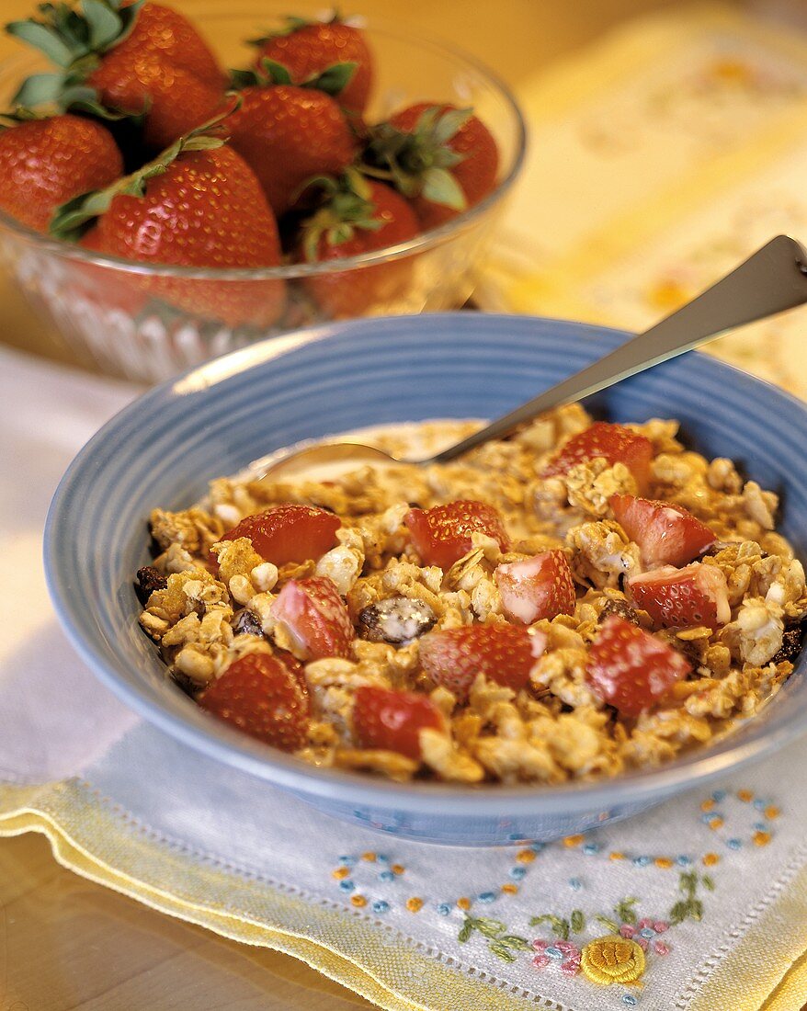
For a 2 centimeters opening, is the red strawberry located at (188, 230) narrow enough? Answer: No.
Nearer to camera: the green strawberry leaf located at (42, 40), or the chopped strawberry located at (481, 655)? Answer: The nearer one is the chopped strawberry.
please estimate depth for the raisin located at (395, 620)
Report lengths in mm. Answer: It's roughly 304 millimeters from the lens.
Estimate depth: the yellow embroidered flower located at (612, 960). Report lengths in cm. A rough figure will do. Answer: 29 centimeters, roughly.
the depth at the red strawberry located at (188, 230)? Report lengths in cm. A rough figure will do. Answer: The depth is 37 centimeters.
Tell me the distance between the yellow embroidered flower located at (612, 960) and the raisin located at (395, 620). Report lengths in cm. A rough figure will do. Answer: Around 7 centimeters.
